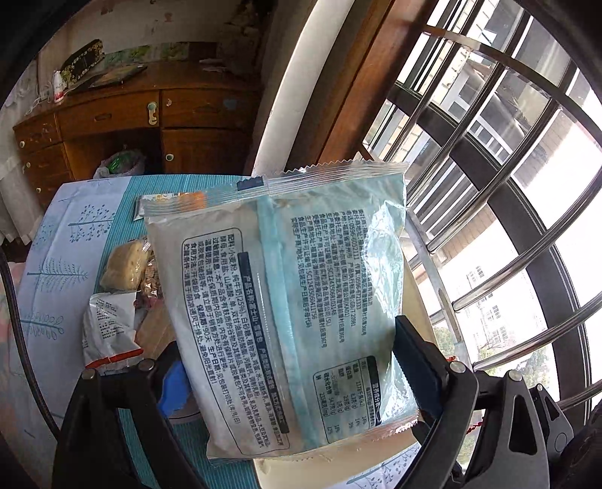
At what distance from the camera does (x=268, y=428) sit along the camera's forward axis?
78 mm

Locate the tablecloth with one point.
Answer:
(64,240)

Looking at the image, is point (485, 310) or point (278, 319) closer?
point (278, 319)

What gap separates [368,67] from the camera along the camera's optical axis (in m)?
0.384

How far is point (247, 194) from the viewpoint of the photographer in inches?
3.36

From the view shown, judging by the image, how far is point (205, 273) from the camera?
0.078 meters

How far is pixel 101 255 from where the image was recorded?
0.257 m

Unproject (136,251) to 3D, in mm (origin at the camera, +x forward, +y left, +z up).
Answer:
(230, 197, 4)

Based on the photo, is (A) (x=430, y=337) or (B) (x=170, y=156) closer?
(A) (x=430, y=337)

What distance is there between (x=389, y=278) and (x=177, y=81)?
34.00 inches

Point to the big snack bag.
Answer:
[285,300]

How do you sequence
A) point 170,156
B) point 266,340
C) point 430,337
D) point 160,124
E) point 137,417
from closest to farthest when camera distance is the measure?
point 137,417 → point 266,340 → point 430,337 → point 160,124 → point 170,156

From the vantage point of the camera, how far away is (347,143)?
1.899 ft

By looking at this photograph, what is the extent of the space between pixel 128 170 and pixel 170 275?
4.071 feet

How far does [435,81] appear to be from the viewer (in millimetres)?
303

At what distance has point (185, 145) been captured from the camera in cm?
73.0

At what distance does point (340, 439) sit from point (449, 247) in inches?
14.90

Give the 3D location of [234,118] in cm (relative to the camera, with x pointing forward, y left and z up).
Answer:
(69.7, 22.9, 48.3)

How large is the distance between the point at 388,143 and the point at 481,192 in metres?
0.373
